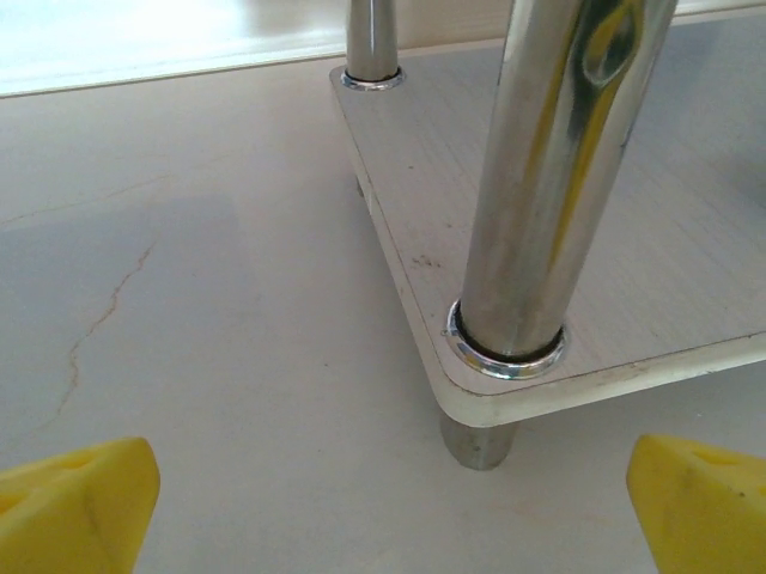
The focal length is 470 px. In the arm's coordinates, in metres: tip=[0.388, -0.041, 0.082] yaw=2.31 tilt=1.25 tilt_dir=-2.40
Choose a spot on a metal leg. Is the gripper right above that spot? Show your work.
Metal leg: at (480, 449)
Spot straight below the gripper: (395, 563)
Offset right in the picture ≈ 0.029 m
Offset up in the picture ≈ 0.029 m
Picture right, in the arm's axes = (cos(yaw), sin(yaw)) = (cos(2.31), sin(2.31)) = (-0.674, 0.739)
Picture up, in the arm's axes = (-sin(yaw), cos(yaw)) = (-0.739, -0.674)
Move = offset right · picture right + offset up · picture up = 0.029 · (-0.674, 0.739) + 0.029 · (-0.739, -0.674) = (-0.041, 0.002) m
Goal = tip + move = (0.388, -0.041) + (-0.041, 0.002) = (0.347, -0.039) m
Distance to move = √((-0.041)² + 0.002²) = 0.041 m
Lined up (within 0.02 m)? 0.041 ≥ 0.02, so no
